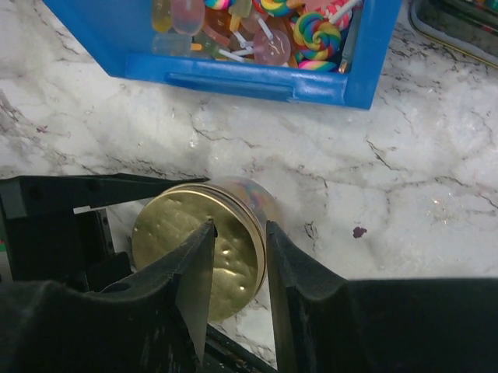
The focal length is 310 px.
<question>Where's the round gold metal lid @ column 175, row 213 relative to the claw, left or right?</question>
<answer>Left, judging by the image.</answer>
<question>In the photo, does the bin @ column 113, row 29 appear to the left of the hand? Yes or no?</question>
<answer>yes</answer>
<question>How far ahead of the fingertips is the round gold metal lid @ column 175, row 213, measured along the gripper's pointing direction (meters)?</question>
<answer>0.019 m ahead.</answer>
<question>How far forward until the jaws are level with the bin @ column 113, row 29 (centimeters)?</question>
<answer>9.0 cm forward.</answer>
